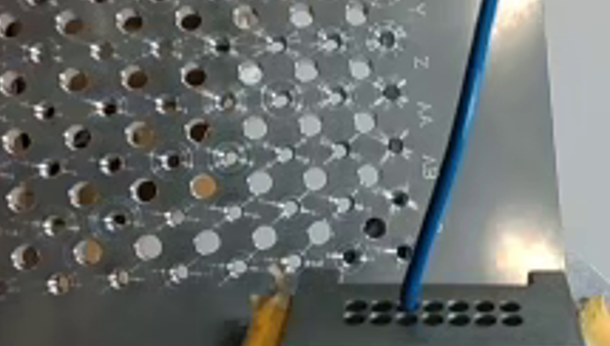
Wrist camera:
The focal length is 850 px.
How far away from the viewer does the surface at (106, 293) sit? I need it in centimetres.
30.7 centimetres
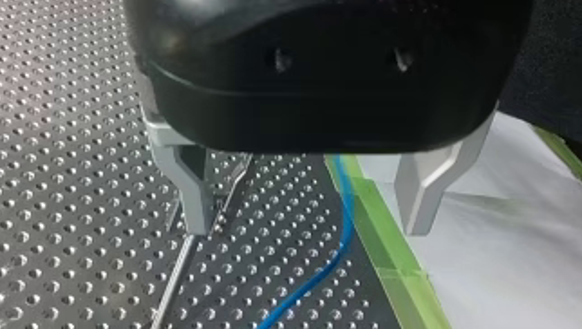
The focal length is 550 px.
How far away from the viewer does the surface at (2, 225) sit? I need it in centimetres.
36.1 centimetres
